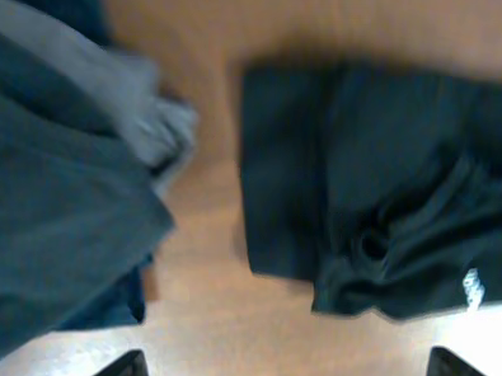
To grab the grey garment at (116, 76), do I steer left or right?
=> left
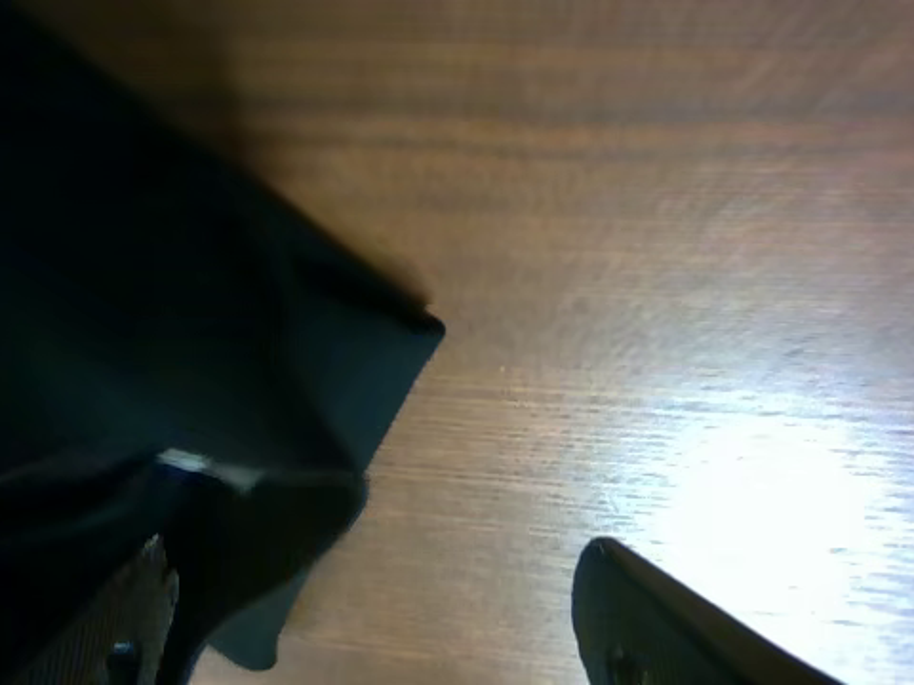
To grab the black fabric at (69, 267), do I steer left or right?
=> left
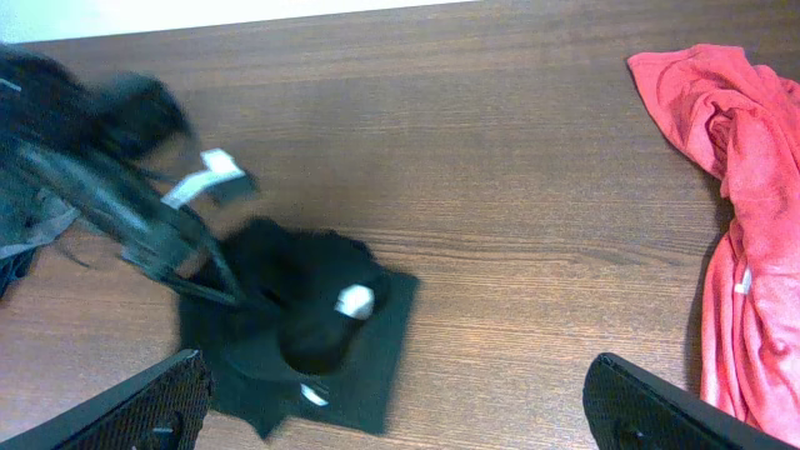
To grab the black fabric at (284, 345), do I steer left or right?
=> left
